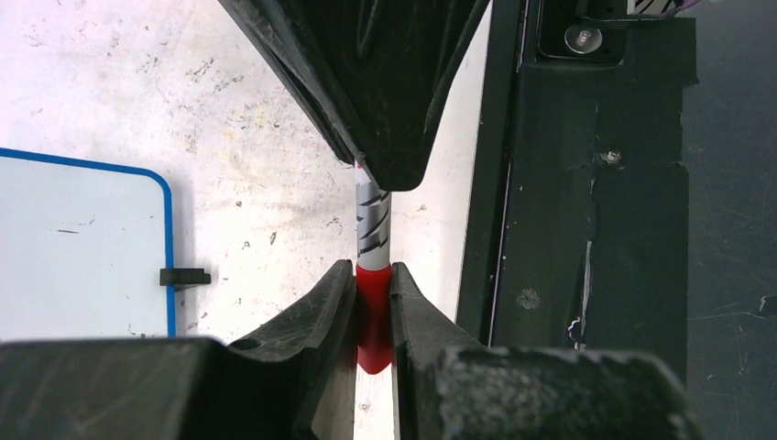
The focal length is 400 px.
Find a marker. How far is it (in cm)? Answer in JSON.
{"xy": [373, 199], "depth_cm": 10.6}
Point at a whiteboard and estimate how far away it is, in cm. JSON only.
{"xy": [84, 210], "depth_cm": 27.8}
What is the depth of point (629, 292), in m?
0.291
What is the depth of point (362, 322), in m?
0.125
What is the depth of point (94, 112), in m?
0.381
